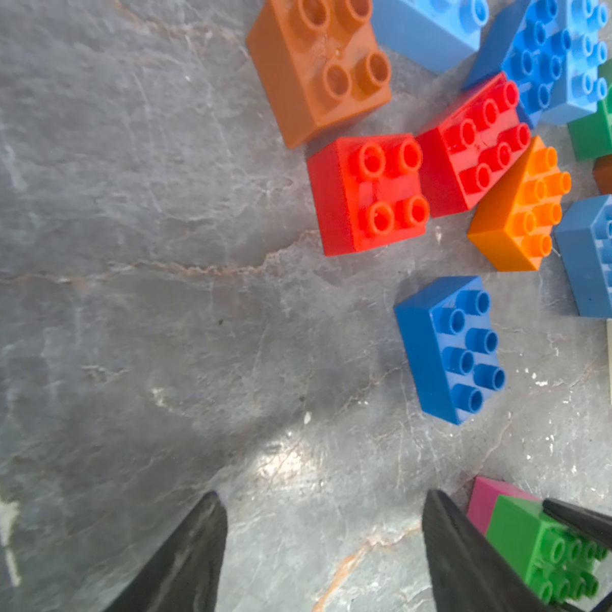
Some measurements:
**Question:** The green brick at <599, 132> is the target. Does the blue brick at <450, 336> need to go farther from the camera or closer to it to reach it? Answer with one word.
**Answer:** farther

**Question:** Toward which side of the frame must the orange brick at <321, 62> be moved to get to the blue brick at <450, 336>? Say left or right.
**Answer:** right

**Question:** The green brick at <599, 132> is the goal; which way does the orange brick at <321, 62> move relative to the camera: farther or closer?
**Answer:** farther

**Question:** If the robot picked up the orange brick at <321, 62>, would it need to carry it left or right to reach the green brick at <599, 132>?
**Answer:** right

